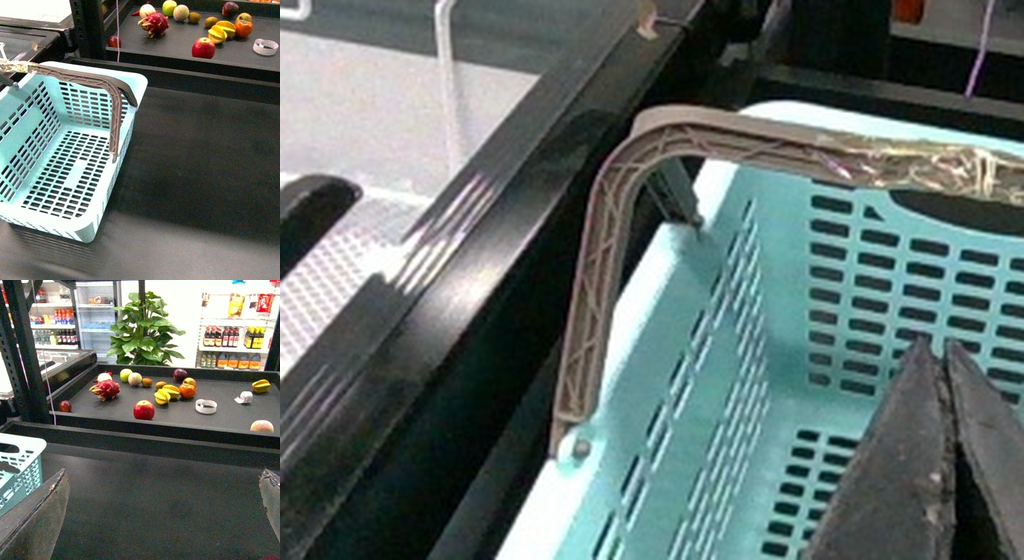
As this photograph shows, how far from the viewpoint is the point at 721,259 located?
560 millimetres

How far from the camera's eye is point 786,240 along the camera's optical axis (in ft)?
2.124

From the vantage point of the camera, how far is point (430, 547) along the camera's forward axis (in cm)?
53.9

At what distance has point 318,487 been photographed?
47.2 cm

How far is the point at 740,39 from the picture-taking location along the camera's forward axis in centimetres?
90.1

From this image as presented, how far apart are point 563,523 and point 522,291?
0.194 metres

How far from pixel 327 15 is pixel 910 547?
2.973ft

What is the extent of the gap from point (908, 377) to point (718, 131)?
1.044ft

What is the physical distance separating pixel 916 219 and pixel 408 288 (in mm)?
267

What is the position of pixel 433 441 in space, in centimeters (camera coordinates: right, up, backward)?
(-9.2, -6.8, -52.3)

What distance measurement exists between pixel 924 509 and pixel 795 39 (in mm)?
844

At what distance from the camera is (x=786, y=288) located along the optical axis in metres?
0.668

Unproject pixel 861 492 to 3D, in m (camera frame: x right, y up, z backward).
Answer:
(0.014, -0.014, -0.078)

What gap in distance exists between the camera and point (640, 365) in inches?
18.25

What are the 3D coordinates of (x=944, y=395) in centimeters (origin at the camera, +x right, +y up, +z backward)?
(2.3, -0.9, -8.9)

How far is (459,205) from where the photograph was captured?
0.616 m

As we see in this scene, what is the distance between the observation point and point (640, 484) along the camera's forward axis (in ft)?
1.590

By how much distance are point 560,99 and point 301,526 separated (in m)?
0.324
